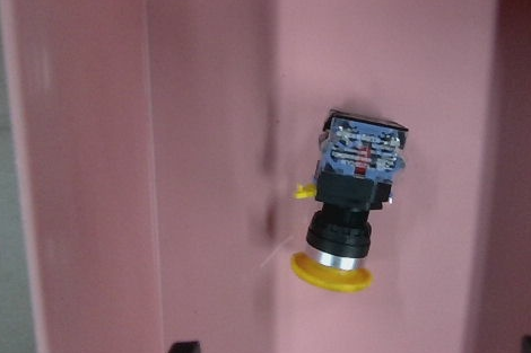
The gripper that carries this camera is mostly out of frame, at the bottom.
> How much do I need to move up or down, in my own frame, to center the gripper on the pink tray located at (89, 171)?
up by 5.0cm
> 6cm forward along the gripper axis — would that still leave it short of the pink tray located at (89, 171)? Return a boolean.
false
